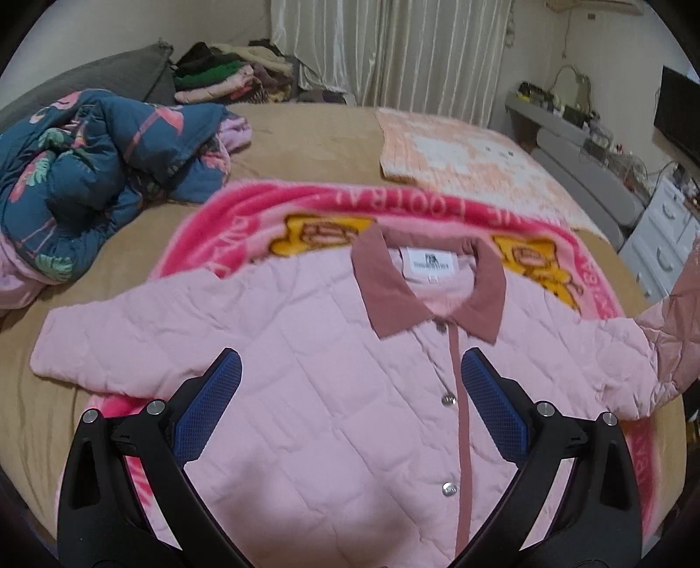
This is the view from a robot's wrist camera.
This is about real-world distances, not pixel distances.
1. Can you estimate how far pixel x=330, y=327 is from pixel x=343, y=325? No need to be exact.
They're about 16 mm apart.
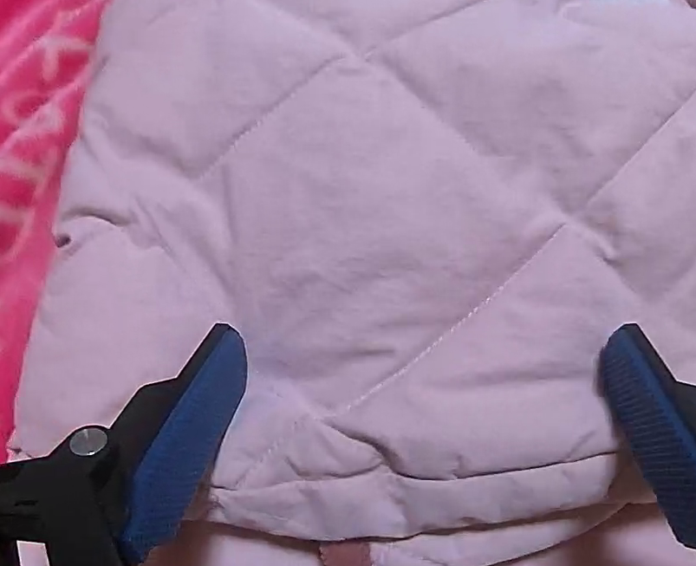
2. Can you estimate how far pixel x=225, y=250 is from pixel x=567, y=530? No need to be exact.
They're about 104 mm apart.
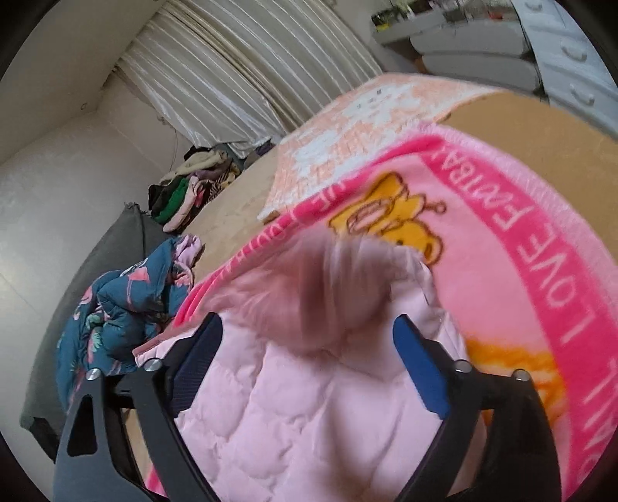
3. Can you estimate how far pixel x=148, y=385 is from pixel x=235, y=183? No need to be exact.
They're about 1601 mm apart.
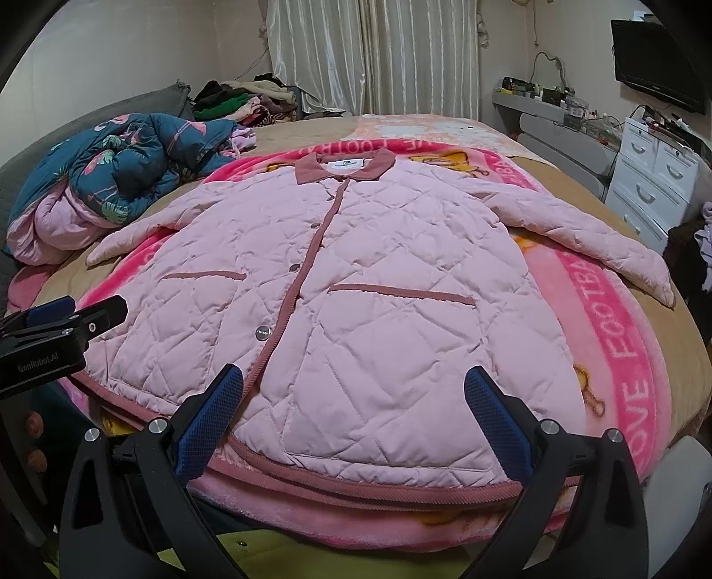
4. Can you estimate how far pixel x=331, y=159 is from pixel x=277, y=156? No need to be exact.
They're about 209 mm apart.
